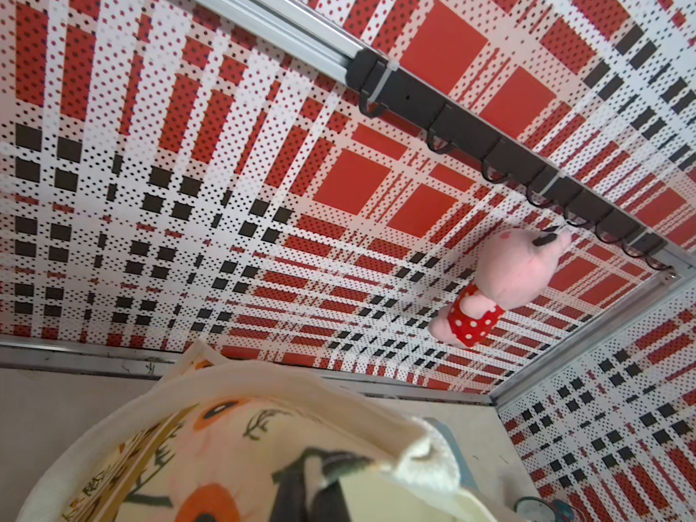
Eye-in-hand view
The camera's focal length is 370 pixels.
Query: If I'm looking through this camera, how far away is pixel column 132, row 8?
Result: 26.7 cm.
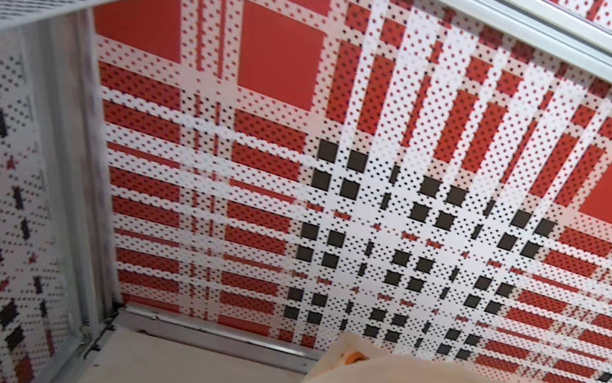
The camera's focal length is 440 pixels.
Query: If I'm looking through this camera, how far away is pixel column 270, row 96?
Result: 45.3 cm.
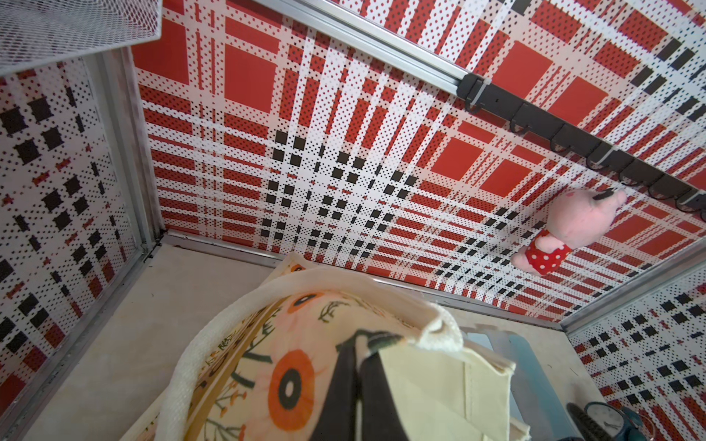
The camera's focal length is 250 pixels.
Query: If I'm looking through this camera, how far away is pixel column 131, row 193?
Result: 42.9 cm.
